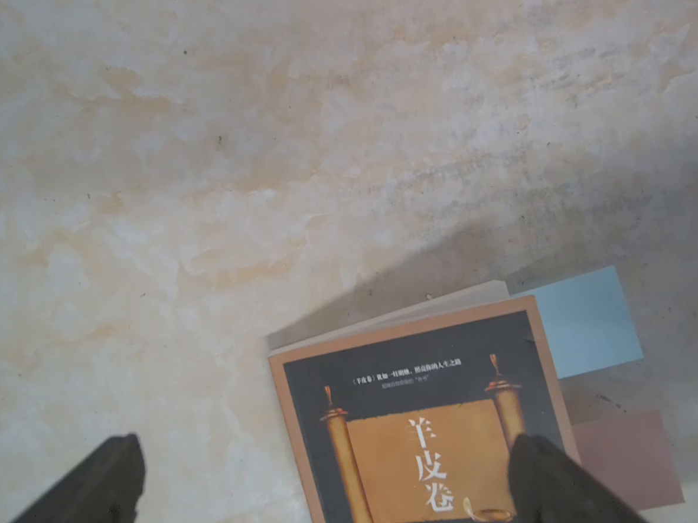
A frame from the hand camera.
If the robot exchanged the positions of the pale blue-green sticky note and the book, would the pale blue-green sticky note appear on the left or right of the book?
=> Left
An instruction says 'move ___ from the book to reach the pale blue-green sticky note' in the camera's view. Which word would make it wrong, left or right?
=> Left
